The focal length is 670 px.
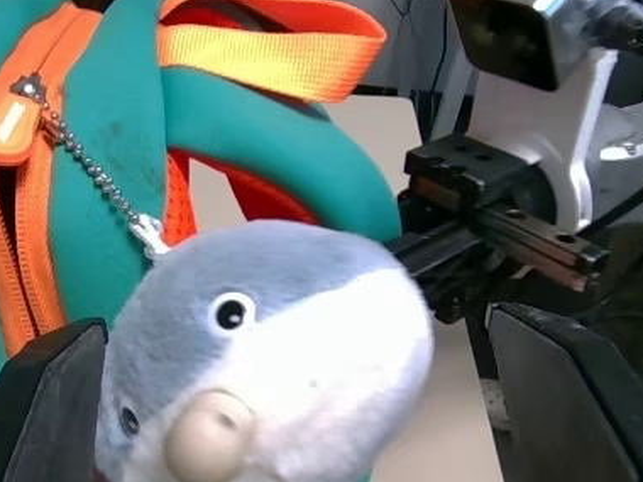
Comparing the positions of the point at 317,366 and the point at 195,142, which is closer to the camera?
the point at 317,366

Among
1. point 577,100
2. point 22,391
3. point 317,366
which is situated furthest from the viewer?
point 577,100

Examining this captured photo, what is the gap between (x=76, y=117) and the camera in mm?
178

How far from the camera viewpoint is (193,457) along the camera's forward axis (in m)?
0.118

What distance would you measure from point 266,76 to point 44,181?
0.074 metres

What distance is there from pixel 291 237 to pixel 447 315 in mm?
156

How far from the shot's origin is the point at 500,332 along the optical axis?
120mm

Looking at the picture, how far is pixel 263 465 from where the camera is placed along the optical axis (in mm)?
123

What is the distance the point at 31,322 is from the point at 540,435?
5.12 inches

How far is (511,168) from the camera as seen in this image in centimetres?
26.3

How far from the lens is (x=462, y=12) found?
258mm

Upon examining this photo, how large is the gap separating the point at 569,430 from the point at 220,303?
67 mm

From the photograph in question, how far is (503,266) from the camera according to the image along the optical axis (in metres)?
0.280

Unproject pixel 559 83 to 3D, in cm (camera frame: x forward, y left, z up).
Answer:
(24.8, -8.2, 5.4)

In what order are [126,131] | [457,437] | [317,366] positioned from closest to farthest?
[317,366] → [126,131] → [457,437]

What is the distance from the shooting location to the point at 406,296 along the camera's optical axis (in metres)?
0.136

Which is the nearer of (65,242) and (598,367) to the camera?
(598,367)

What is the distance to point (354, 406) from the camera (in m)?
0.127

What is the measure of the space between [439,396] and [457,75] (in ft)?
4.159

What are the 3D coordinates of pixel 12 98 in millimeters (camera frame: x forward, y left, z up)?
(174, 82, 38)

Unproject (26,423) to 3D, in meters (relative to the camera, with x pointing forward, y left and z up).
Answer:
(0.077, 0.036, -0.022)

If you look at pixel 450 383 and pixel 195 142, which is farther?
pixel 450 383

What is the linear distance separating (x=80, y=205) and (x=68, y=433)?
8.8 centimetres
